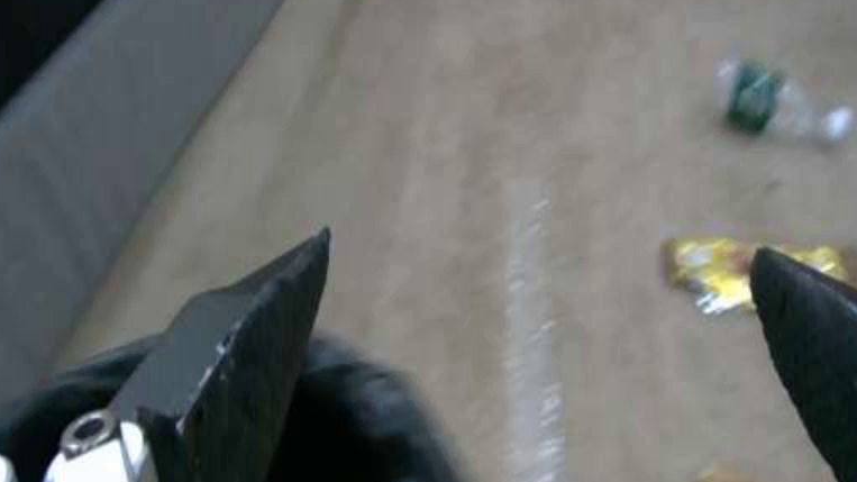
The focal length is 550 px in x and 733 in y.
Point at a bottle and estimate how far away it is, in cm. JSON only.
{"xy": [762, 100], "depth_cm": 73.4}
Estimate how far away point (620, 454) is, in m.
0.518
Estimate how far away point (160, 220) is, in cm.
72.1
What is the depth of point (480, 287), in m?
0.640
